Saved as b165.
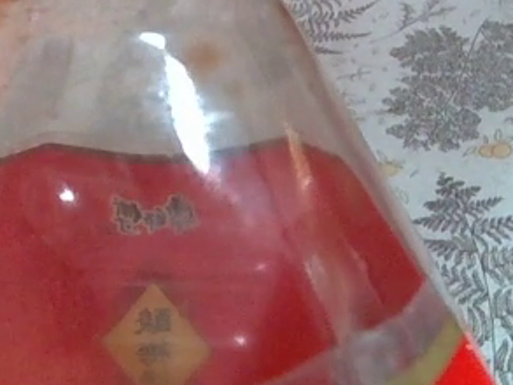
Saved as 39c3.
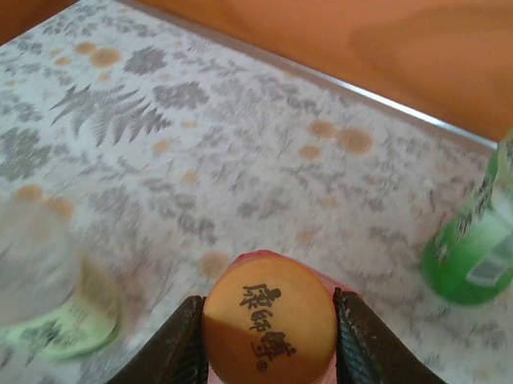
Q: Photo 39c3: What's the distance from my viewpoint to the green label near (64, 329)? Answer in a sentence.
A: I'd estimate 22.8 cm.
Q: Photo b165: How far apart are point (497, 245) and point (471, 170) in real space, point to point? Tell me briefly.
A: Close to 5.1 cm.
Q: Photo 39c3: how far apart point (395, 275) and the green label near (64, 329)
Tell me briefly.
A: About 26.4 cm, straight-line.
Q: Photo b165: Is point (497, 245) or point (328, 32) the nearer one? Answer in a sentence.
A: Point (497, 245) is closest.
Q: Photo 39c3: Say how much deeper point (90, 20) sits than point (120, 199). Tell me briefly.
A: Something like 18.8 cm.
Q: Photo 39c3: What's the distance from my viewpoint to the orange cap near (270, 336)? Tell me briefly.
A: 8.0 cm or so.
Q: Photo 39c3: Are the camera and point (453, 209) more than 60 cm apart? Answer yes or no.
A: no
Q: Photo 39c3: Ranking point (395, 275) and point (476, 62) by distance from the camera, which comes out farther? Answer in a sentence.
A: It would be point (476, 62).
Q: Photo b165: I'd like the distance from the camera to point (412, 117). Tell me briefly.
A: Maybe 41.9 cm.
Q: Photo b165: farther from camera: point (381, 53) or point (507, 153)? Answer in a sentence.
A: Point (381, 53) is more distant.
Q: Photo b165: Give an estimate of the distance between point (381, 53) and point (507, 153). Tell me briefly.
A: About 11.7 cm.
